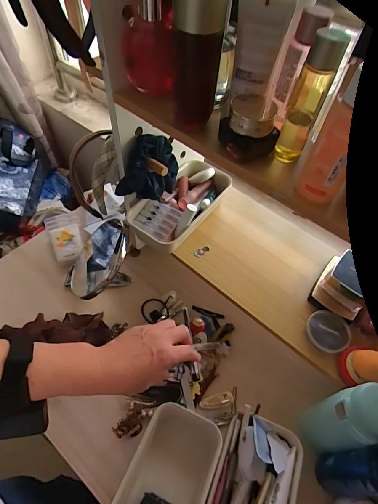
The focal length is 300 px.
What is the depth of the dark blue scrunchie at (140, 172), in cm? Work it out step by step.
Edge pixels: (147, 134), (147, 199)
Physical size ≈ 9.9 cm
Size in pixels = 199 - 134 = 65 px
Distance = focal length · physical size / size in pixels = 300 · 9.9 / 65 = 45.7 cm
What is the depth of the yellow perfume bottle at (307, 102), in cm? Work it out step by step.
Edge pixels: (337, 27), (280, 162)
Physical size ≈ 13.2 cm
Size in pixels = √((337 - 280)² + (162 - 27)²) = 147 px
Distance = focal length · physical size / size in pixels = 300 · 13.2 / 147 = 26.9 cm
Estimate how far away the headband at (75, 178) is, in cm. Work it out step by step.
Edge pixels: (105, 129), (95, 217)
Physical size ≈ 14.7 cm
Size in pixels = √((105 - 95)² + (217 - 129)²) = 89 px
Distance = focal length · physical size / size in pixels = 300 · 14.7 / 89 = 49.6 cm
